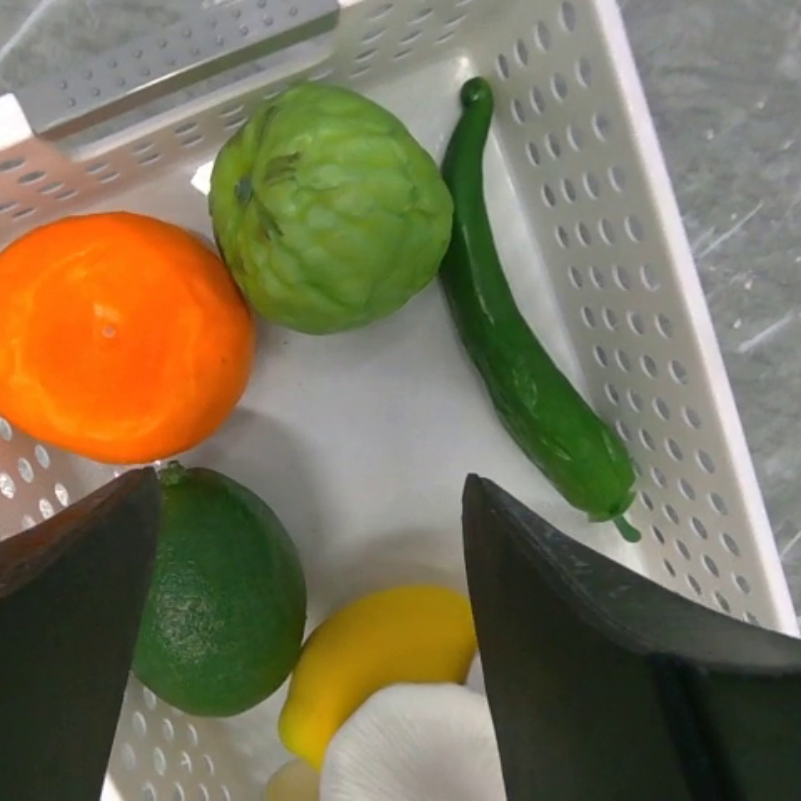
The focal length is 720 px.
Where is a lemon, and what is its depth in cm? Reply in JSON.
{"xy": [381, 651], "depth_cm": 23.3}
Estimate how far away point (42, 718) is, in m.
0.09
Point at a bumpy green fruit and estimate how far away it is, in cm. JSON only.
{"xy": [331, 204], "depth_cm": 19.1}
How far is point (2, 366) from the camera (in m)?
0.20
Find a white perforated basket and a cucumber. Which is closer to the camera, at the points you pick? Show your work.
White perforated basket: at (670, 301), depth ≈ 20.2 cm
Cucumber: at (529, 359), depth ≈ 24.8 cm
Compare the depths: 20.2 < 24.8
Closer: white perforated basket
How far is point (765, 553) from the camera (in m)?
0.21
